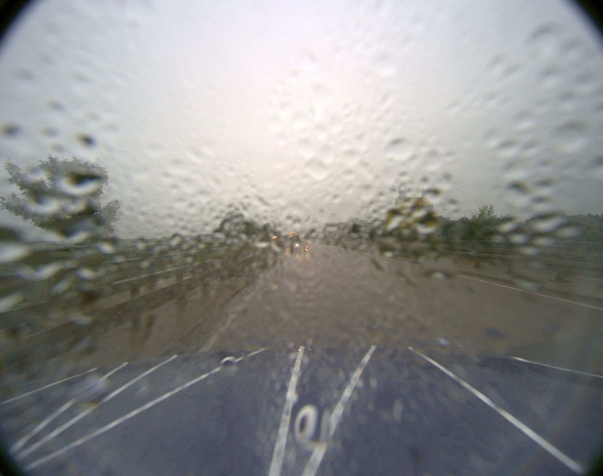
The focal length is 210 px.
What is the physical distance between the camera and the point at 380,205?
1737 cm

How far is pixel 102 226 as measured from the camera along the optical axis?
34.7 ft

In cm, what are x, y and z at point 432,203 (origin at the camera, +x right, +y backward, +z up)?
(1025, -1672, 287)

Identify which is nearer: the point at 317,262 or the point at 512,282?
the point at 512,282

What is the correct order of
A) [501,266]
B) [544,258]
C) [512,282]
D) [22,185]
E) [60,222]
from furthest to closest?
[60,222]
[22,185]
[501,266]
[512,282]
[544,258]

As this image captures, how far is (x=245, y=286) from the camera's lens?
23.4ft

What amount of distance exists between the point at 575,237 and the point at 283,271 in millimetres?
14706

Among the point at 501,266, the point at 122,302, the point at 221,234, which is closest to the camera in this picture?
the point at 122,302

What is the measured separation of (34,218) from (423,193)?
23.0 metres

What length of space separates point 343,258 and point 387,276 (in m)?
8.11

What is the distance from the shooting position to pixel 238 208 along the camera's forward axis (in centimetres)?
3044

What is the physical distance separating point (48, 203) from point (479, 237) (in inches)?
1081

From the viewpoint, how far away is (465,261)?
8.81m

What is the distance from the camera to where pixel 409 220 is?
16764mm

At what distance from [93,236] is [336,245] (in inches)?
1375

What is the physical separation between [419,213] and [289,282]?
13.6 m

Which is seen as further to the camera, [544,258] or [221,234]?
[221,234]

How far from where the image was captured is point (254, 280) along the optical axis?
327 inches

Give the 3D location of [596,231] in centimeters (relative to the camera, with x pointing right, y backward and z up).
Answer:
(1455, -1047, 45)

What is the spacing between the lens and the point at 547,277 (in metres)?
5.82

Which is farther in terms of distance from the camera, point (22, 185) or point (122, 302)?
point (22, 185)

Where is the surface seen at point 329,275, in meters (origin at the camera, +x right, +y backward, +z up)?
(1.19, -9.32, -1.56)

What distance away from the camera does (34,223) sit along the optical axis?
955 centimetres
